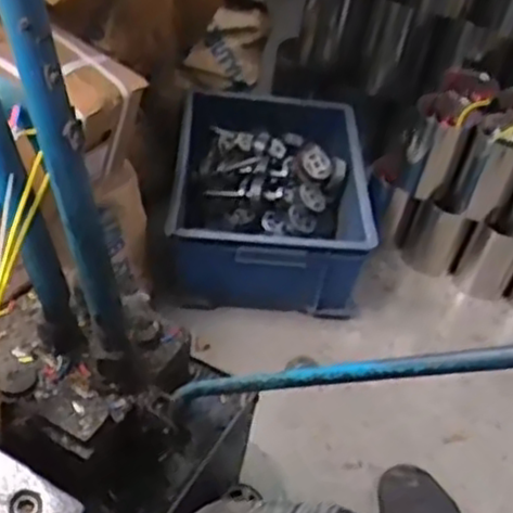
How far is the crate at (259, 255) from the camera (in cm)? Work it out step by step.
Edge pixels: (269, 97), (269, 309)
Actual size ≈ 35.2 cm
Apparent size = 309 − 97 = 212 px
Focal length ≈ 760 px
Depth = focal length × actual size ÷ apparent size = 760 × 35.2 ÷ 212 = 126.2 cm
